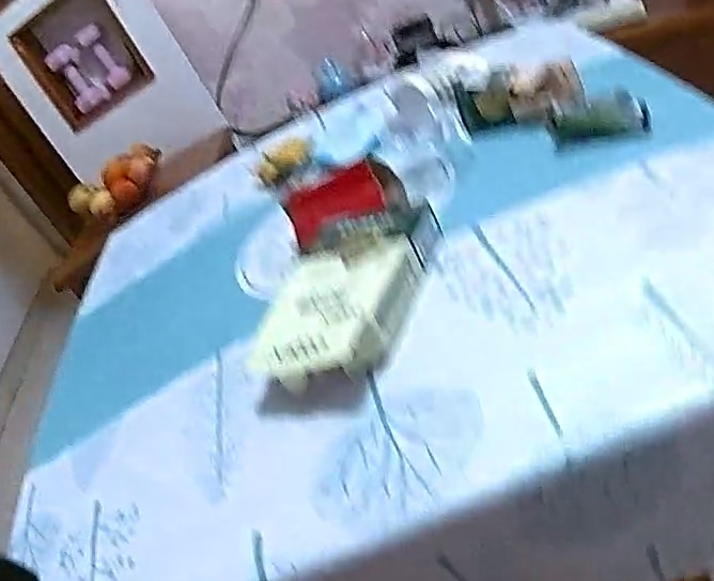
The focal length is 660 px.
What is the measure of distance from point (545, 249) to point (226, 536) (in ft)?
0.818

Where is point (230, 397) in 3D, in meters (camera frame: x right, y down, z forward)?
(-0.084, 0.067, 0.426)

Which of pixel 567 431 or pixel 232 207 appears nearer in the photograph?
pixel 567 431

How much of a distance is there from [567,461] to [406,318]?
0.504ft

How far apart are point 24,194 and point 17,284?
0.479 m

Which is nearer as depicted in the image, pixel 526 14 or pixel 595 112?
pixel 595 112

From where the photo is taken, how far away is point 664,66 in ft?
5.024

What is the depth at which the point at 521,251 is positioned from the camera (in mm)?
399

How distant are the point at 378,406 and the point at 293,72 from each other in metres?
1.685

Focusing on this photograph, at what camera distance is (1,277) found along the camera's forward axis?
2963mm

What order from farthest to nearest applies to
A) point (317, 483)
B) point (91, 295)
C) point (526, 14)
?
point (526, 14) → point (91, 295) → point (317, 483)

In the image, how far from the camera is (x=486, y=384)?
0.324 m

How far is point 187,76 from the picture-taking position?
1799 mm

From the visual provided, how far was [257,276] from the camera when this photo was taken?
1.765ft

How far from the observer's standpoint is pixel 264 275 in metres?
0.532

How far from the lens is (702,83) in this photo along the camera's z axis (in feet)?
5.111

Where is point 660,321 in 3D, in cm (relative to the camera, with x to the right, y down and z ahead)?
(15.0, 1.0, 30.5)

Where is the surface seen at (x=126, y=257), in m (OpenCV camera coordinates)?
(-0.273, -0.053, 0.752)

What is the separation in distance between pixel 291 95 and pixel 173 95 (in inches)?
13.52

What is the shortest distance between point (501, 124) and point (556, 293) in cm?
25.3

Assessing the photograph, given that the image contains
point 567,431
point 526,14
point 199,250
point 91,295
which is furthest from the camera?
point 526,14

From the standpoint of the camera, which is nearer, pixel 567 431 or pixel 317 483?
pixel 567 431

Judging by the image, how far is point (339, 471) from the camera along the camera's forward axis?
326mm
